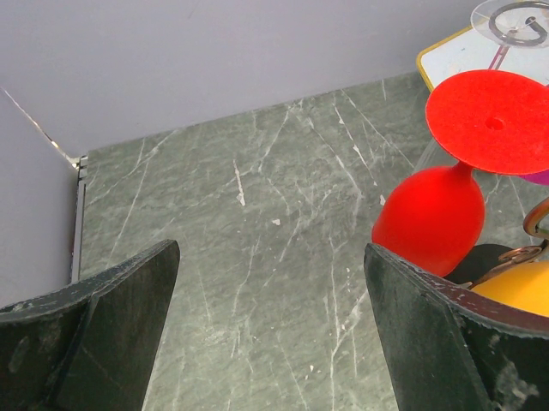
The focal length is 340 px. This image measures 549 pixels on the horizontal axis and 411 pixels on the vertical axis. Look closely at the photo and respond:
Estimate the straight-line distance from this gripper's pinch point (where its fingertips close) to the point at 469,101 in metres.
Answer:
0.143

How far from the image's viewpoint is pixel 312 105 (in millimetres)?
682

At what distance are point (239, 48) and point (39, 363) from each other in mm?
596

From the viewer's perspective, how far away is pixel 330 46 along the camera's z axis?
61.6 cm

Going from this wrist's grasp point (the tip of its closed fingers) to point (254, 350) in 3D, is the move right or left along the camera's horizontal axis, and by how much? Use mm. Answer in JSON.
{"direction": "left", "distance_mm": 27}

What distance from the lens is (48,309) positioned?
0.074m

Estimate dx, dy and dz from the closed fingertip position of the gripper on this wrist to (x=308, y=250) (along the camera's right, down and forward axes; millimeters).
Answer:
(52, 47, 366)

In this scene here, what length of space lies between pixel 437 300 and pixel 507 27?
69.3 centimetres

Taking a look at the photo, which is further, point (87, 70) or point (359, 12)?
point (359, 12)

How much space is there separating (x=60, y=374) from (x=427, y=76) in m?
0.587

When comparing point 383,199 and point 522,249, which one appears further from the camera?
point 383,199

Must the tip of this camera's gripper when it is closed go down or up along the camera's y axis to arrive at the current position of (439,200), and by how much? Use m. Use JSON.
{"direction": "up", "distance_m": 0.024}

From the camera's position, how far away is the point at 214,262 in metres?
0.518

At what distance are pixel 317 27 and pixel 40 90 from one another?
0.476 m

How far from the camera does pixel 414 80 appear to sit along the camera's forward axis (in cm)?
69.8

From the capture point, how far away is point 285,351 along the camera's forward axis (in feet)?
1.447

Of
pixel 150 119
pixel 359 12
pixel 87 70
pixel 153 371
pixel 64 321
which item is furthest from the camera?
pixel 150 119

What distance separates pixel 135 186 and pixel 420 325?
1.963 feet

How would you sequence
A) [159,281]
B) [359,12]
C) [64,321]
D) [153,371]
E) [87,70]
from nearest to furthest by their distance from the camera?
1. [64,321]
2. [159,281]
3. [153,371]
4. [87,70]
5. [359,12]

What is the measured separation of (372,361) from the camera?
42.6 centimetres

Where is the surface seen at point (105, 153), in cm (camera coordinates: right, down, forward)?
(-33.1, -10.7, 65.9)

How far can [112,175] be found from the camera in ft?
2.060

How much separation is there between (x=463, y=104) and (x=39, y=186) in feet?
2.010

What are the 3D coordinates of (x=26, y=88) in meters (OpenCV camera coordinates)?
(-0.400, -0.193, 0.537)

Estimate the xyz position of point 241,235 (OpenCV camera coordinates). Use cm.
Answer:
(-5.1, 4.5, 53.8)

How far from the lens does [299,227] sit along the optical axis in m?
0.538
